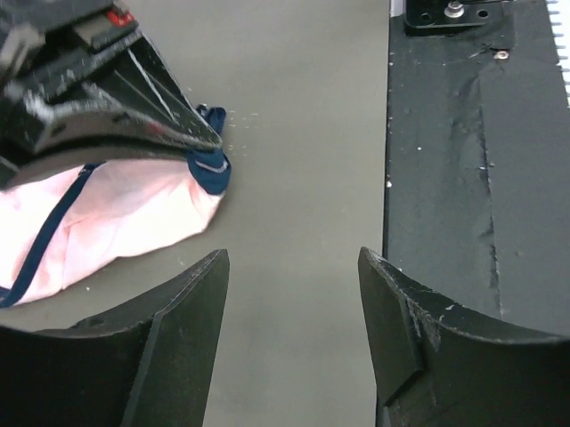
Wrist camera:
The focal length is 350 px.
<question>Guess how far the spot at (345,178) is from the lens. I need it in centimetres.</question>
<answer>23.5 cm</answer>
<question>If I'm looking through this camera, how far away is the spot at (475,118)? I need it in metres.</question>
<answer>0.232 m</answer>
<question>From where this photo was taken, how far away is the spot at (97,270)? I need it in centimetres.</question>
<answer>22.7 cm</answer>
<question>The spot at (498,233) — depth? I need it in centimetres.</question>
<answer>20.0 cm</answer>
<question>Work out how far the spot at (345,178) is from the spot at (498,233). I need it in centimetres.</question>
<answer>9.7 cm</answer>
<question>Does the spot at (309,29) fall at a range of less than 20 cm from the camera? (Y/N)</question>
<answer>N</answer>
